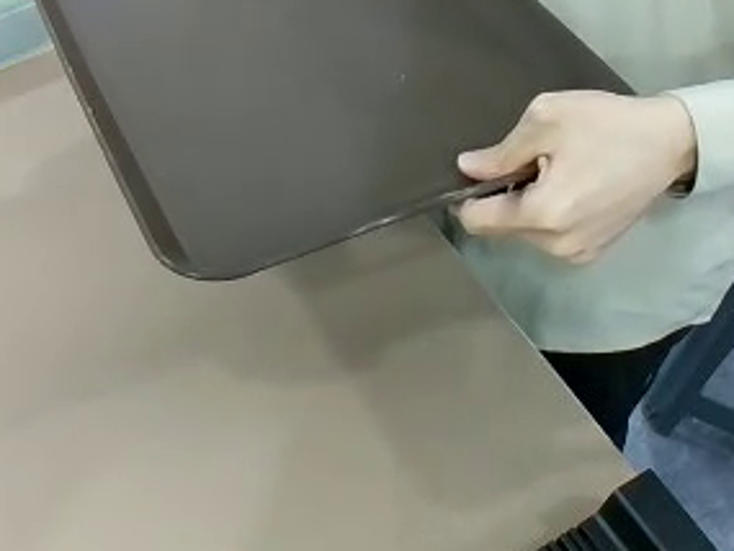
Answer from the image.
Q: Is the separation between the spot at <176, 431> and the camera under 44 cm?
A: no
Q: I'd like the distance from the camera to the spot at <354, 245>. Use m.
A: ~0.689 m
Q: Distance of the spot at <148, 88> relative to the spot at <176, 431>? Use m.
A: ~0.218 m
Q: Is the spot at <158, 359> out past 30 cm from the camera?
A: yes
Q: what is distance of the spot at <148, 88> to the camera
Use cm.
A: ~54.5 cm
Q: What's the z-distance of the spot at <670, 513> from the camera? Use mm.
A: ~499 mm
